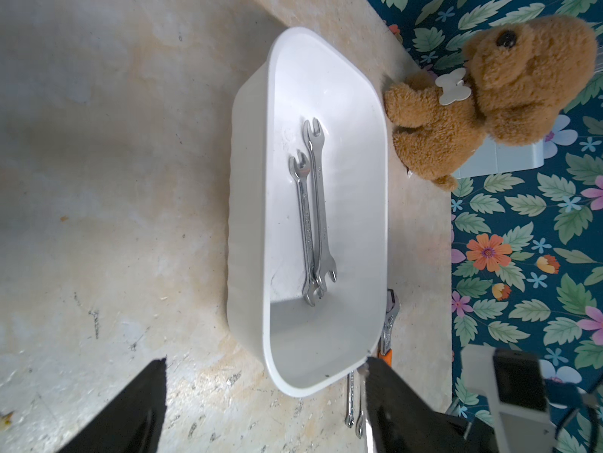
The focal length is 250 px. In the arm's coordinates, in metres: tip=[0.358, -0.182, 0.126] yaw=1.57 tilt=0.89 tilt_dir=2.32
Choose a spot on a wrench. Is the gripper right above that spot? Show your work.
Wrench: at (299, 168)
Spot straight below the gripper: (170, 314)
Offset right in the image ≈ 0.121 m
Offset up in the image ≈ 0.119 m
Image right, in the arm's axes = (cos(yaw), sin(yaw)) = (cos(1.57), sin(1.57)) = (0.001, 1.000)
Image up, in the arm's axes = (-sin(yaw), cos(yaw)) = (-1.000, 0.001)
Move = offset right × image right + offset up × image up = 0.121 × (0.001, 1.000) + 0.119 × (-1.000, 0.001) = (-0.119, 0.121) m
Goal = tip + move = (0.358, -0.182) + (-0.119, 0.121) = (0.239, -0.061) m
Distance to move = √((-0.119)² + 0.121²) = 0.170 m
Lined up (within 0.02 m)? 0.170 ≥ 0.02, so no
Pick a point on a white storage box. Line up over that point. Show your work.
White storage box: at (309, 343)
Spot straight below the gripper: (170, 314)
Offset right in the image ≈ 0.117 m
Offset up in the image ≈ -0.039 m
Image right, in the arm's axes = (cos(yaw), sin(yaw)) = (cos(1.57), sin(1.57)) = (0.001, 1.000)
Image up, in the arm's axes = (-sin(yaw), cos(yaw)) = (-1.000, 0.001)
Move = offset right × image right + offset up × image up = 0.117 × (0.001, 1.000) + (-0.039) × (-1.000, 0.001) = (0.039, 0.117) m
Goal = tip + move = (0.358, -0.182) + (0.039, 0.117) = (0.397, -0.065) m
Distance to move = √(0.039² + 0.117²) = 0.123 m
Lined up already (within 0.02 m)? 0.123 ≥ 0.02, so no
